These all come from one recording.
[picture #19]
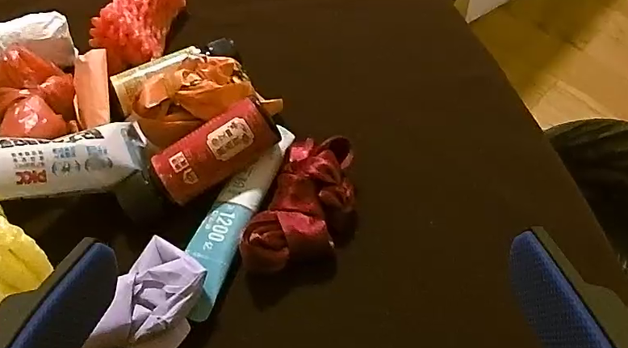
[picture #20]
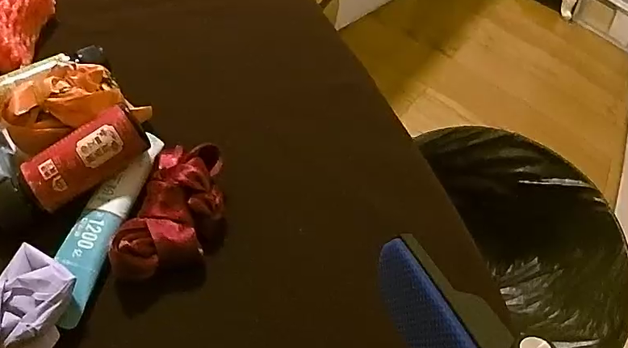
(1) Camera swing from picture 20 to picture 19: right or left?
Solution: Left.
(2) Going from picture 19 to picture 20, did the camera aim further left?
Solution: No.
